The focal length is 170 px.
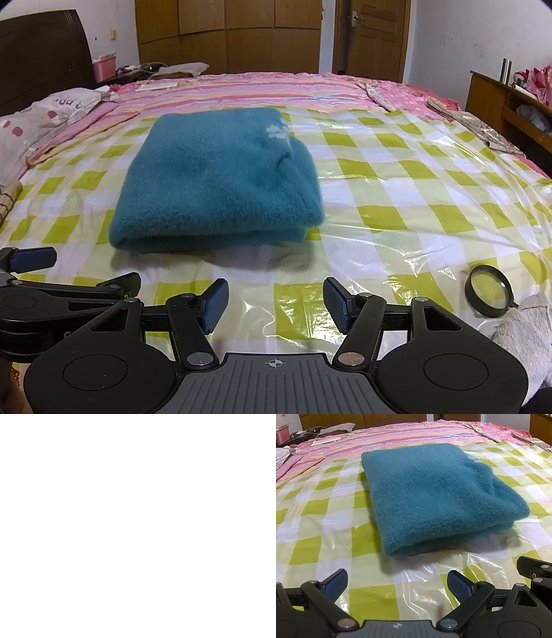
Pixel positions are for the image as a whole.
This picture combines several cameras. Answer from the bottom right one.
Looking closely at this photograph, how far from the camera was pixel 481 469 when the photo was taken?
25.6 cm

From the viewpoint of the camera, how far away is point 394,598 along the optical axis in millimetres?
181

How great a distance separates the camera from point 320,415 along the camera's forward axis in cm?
164.7

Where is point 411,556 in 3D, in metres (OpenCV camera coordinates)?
(-0.002, 0.040, 0.222)

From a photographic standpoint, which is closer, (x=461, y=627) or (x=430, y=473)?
(x=461, y=627)

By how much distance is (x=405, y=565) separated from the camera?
213 mm

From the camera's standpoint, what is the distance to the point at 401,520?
0.652 ft

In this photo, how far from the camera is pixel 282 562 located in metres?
0.215

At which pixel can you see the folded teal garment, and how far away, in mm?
(437, 500), 224 mm

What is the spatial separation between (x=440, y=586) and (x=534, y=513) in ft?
0.801

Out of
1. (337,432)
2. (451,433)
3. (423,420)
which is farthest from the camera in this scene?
(423,420)

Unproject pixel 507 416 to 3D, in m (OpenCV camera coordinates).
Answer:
(1.474, -1.671, 1.991)

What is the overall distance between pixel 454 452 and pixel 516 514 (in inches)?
6.91

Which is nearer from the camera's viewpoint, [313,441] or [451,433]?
[451,433]

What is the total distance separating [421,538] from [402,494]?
0.067m

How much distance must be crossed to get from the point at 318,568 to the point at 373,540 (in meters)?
0.092

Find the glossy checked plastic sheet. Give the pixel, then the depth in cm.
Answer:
[307, 519], 28.6 cm

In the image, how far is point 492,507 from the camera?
8.00 inches

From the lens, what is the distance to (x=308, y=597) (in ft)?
0.229
